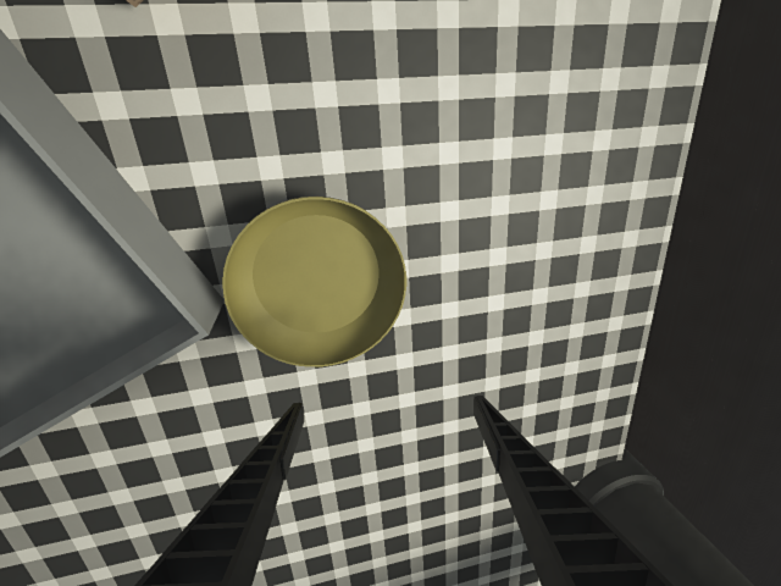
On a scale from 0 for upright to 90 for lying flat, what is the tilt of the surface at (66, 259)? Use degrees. 90 deg
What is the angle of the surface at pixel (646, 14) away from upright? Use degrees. 90 deg
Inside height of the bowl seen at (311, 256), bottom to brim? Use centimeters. 1.9 cm
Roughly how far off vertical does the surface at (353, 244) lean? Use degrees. 90 deg
